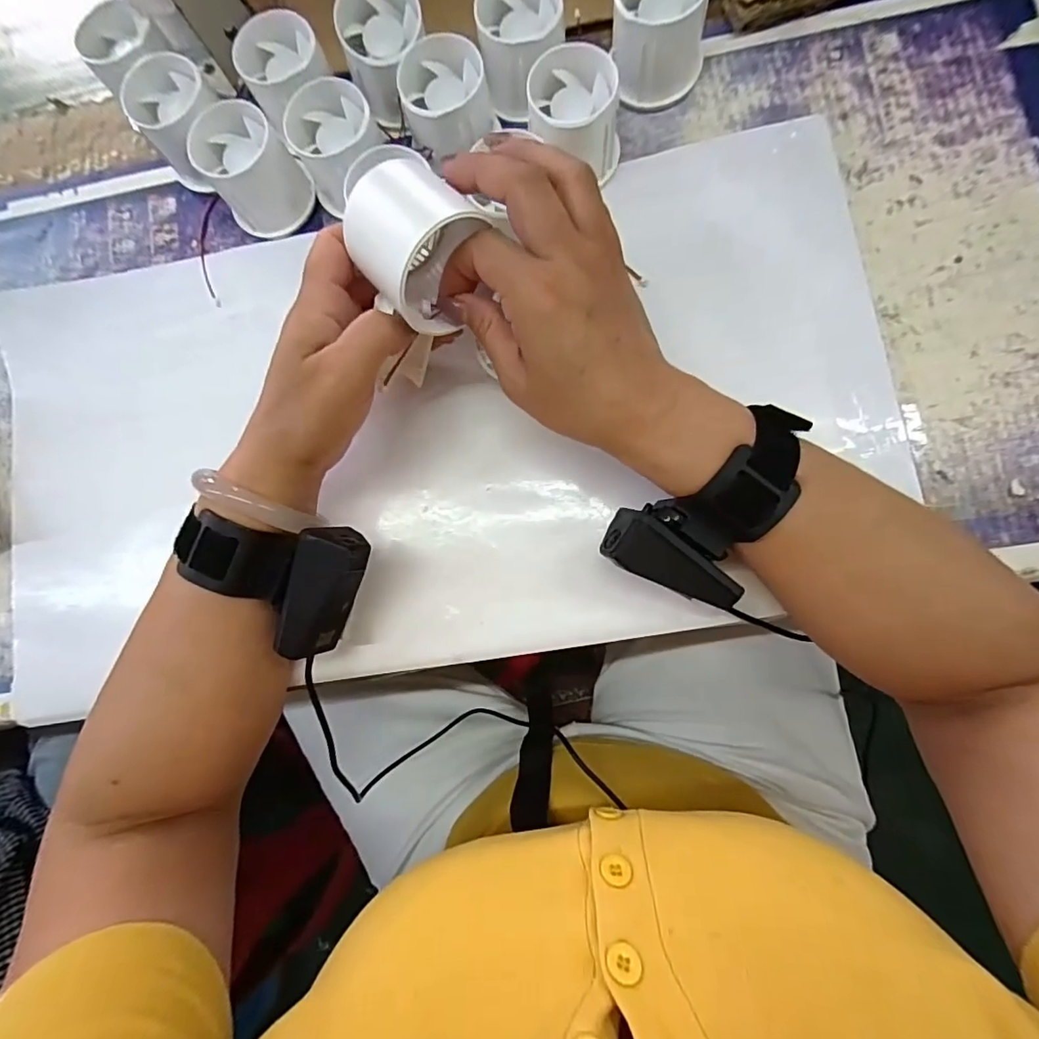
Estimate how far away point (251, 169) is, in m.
0.297
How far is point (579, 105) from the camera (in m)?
0.282
